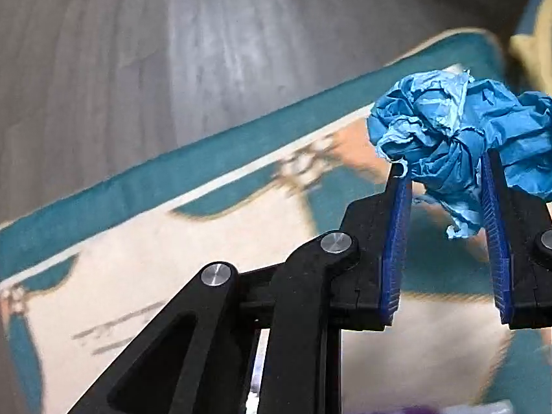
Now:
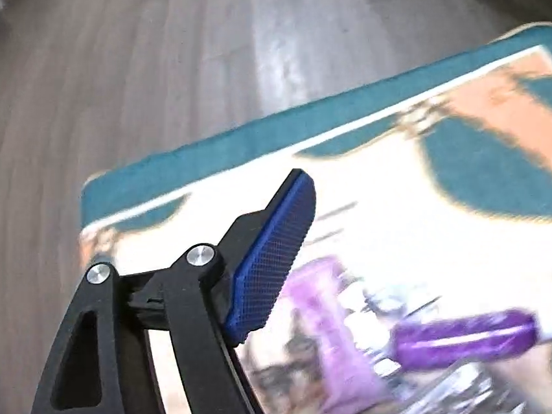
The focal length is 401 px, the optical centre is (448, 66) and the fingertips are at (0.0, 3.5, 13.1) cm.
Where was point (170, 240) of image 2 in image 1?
[66, 310]
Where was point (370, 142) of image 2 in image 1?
[248, 199]
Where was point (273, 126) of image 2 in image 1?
[152, 174]
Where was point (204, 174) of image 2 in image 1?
[89, 232]
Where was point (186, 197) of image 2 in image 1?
[76, 258]
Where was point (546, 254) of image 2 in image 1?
[455, 342]
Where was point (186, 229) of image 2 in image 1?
[76, 299]
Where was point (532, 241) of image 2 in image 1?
[438, 326]
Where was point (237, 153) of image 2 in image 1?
[117, 209]
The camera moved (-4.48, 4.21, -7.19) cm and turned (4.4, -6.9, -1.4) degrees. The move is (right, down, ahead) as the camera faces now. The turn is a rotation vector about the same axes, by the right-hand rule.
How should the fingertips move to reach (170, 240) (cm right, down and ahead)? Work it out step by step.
In image 1: (66, 310)
Lens distortion: too large to triangulate
Depth ≈ 24.0 cm
Right of the camera ≈ -22.2 cm
Down from the camera ≈ 13.9 cm
From the fingertips = (right, down, depth) − fingertips = (-22.2, 13.9, 24.0) − (0.0, 3.5, 13.1) = (-22.2, 10.4, 10.9) cm
Would the fingertips close on that exact spot? no
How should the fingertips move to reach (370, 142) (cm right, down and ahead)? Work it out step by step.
In image 1: (248, 199)
Lens distortion: too large to triangulate
Depth ≈ 30.9 cm
Right of the camera ≈ -6.2 cm
Down from the camera ≈ 6.0 cm
From the fingertips = (right, down, depth) − fingertips = (-6.2, 6.0, 30.9) − (0.0, 3.5, 13.1) = (-6.2, 2.5, 17.8) cm
Would the fingertips close on that exact spot? no
